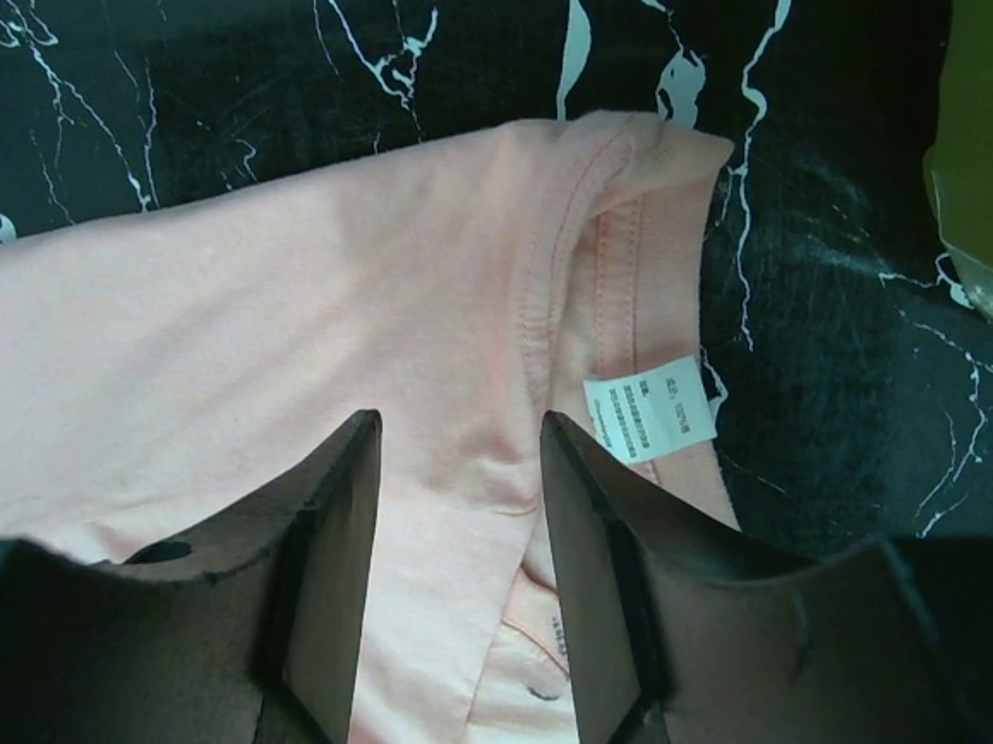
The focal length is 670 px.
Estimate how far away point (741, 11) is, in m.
0.157
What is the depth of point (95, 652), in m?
0.043
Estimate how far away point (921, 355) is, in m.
0.175
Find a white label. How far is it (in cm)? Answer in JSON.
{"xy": [652, 414], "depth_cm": 18.2}
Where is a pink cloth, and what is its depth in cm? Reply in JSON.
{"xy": [122, 374], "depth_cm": 22.3}
